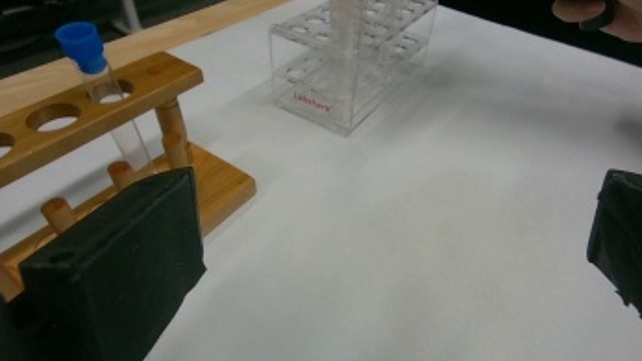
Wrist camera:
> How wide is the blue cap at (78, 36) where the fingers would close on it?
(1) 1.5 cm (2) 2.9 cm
1
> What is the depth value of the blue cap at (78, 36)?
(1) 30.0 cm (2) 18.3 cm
2
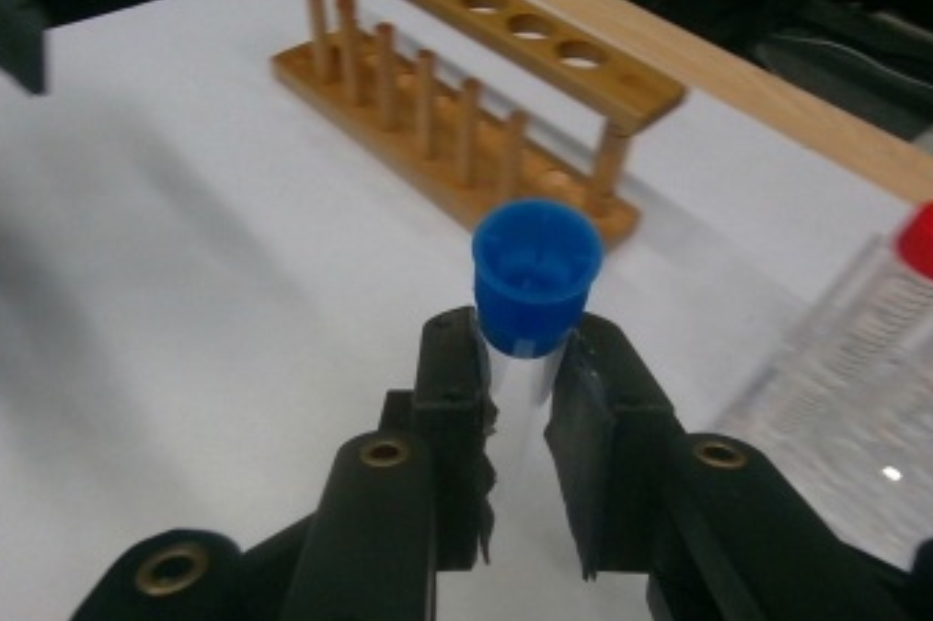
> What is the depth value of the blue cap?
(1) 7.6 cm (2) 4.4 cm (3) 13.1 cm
1
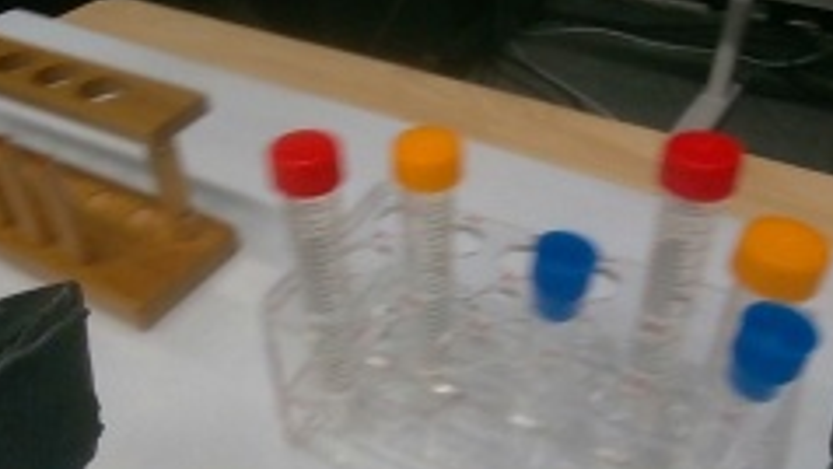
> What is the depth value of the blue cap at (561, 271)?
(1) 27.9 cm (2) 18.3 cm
2
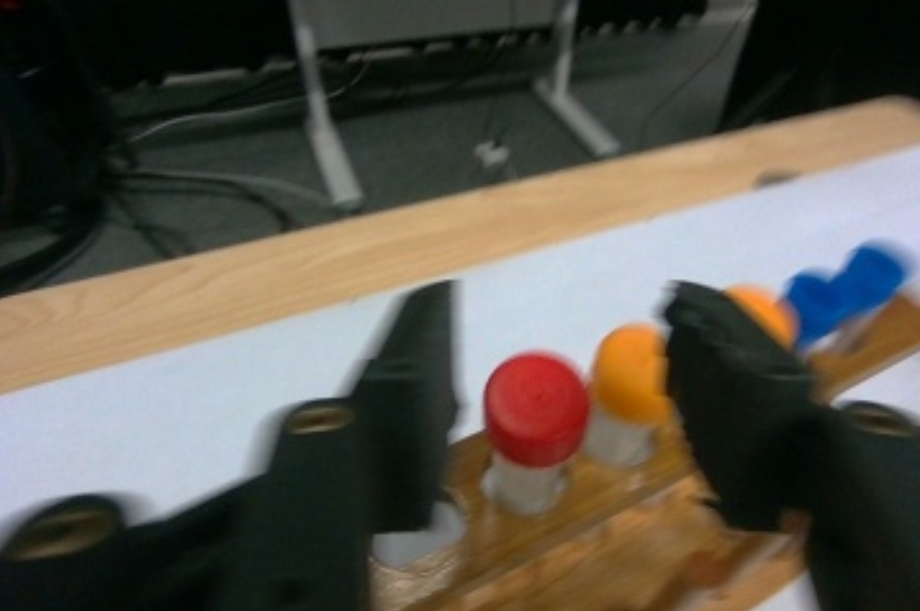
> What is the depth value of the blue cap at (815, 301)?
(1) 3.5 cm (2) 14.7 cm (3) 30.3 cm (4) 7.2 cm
2
